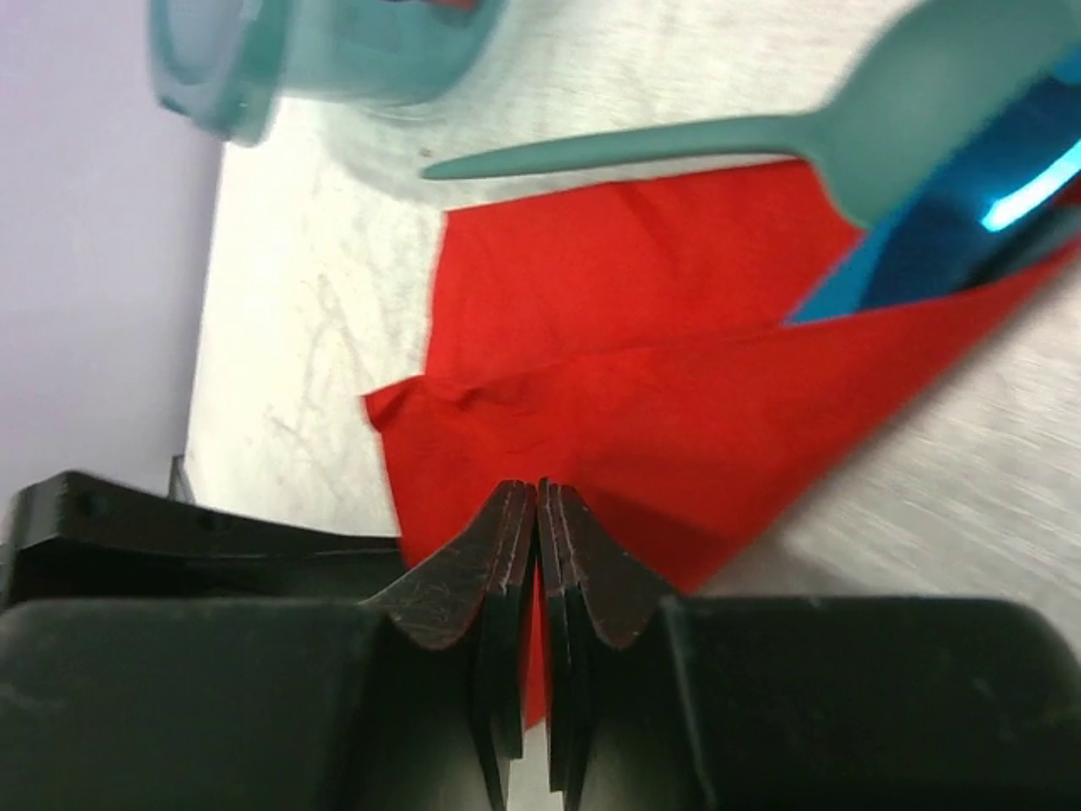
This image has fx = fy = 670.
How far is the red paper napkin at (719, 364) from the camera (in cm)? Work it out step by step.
Actual size ≈ 8.7 cm
Edges: (696, 175), (742, 547)
Apparent size = √((742 - 696)² + (547 - 175)²) = 375 px
Depth = focal length · actual size / apparent size = 670 · 8.7 / 375 = 15.5 cm
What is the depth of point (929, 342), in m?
0.110
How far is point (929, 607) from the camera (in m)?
0.034
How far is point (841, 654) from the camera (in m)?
0.032
